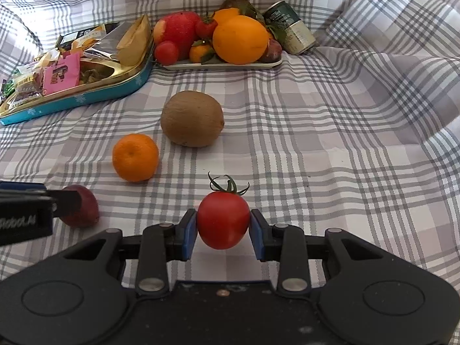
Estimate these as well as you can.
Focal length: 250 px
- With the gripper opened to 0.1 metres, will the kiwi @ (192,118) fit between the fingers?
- Yes
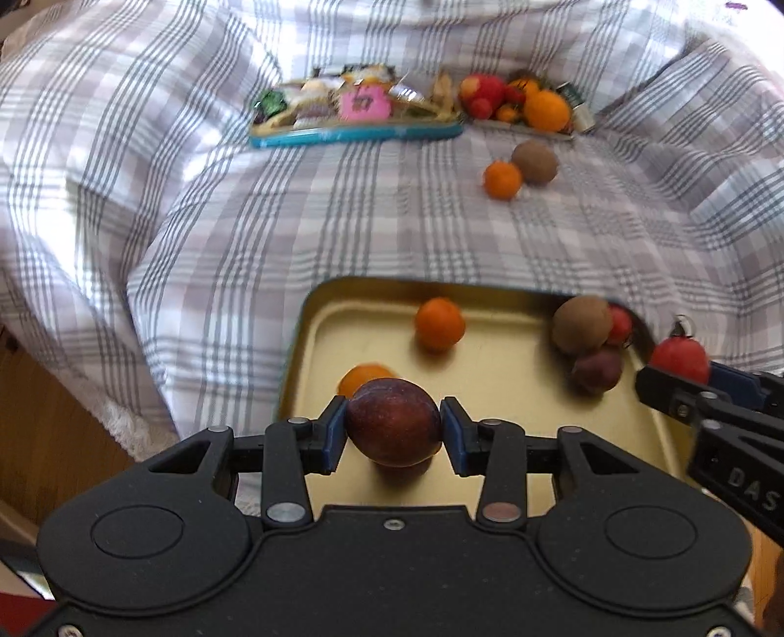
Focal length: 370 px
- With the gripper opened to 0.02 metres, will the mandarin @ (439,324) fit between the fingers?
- No
